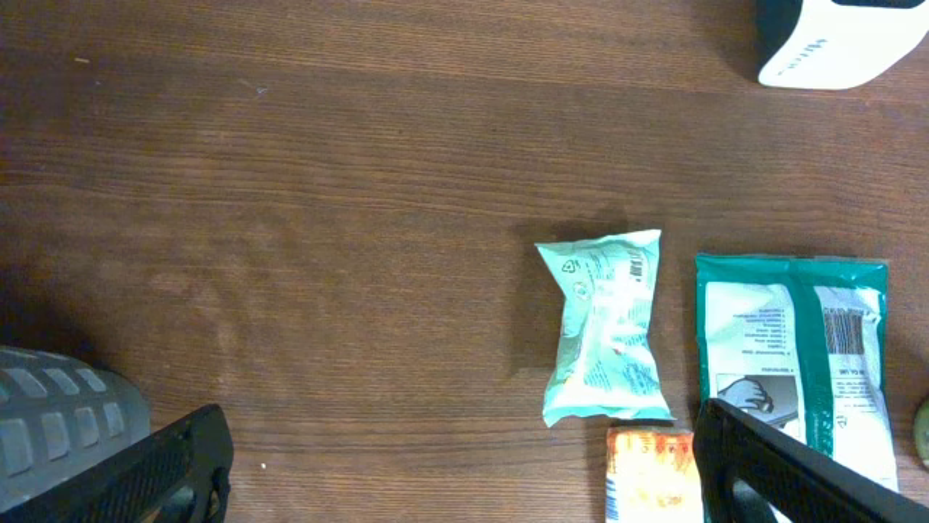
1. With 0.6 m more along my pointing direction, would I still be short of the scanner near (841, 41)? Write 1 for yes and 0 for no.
0
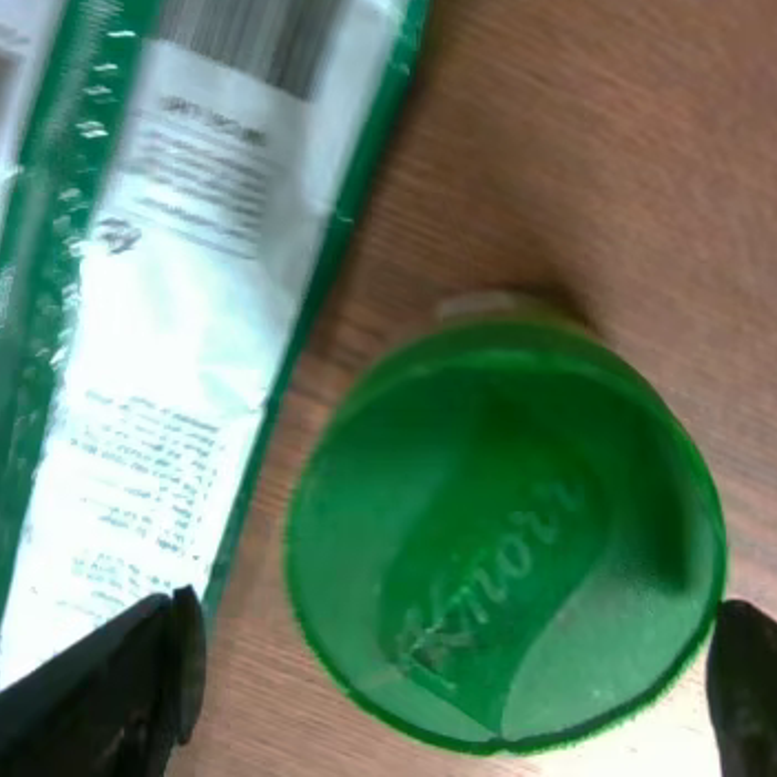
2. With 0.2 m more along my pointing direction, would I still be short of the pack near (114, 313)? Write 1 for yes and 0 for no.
0
